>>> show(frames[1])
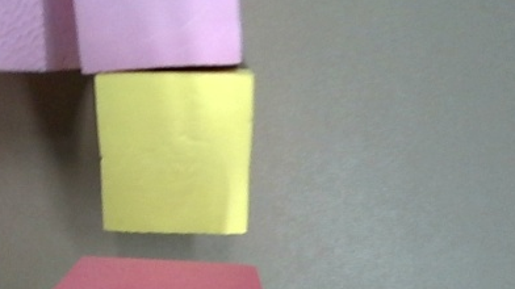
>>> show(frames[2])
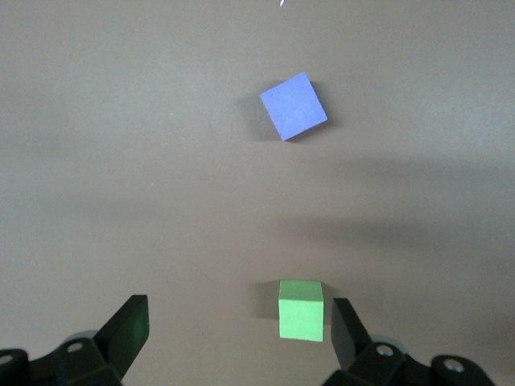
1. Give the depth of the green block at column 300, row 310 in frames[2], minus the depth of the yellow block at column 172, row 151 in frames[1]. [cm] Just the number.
22.8
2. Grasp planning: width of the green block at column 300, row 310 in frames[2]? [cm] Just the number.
6.1
